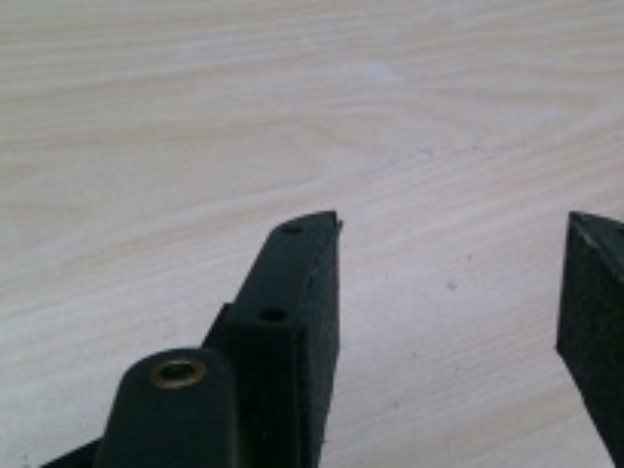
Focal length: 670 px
> I want to know how far the surface at x=160, y=237 is from the surface at x=500, y=334.
~0.109 metres.
> Determine the distance from the surface at x=546, y=383 to the surface at x=533, y=169.
~0.086 metres.
> Which one is farther, camera-wise: the surface at x=588, y=175 or the surface at x=500, y=334?
The surface at x=588, y=175.
> Next: the surface at x=172, y=114 or the surface at x=414, y=386, which is closer to the camera?
The surface at x=414, y=386.
> Estimate the real-world distance between the surface at x=414, y=386 and the surface at x=172, y=114.
~0.126 metres.
> Distance of the surface at x=533, y=169 from camera < 0.1 metres? Answer yes or no.
No.
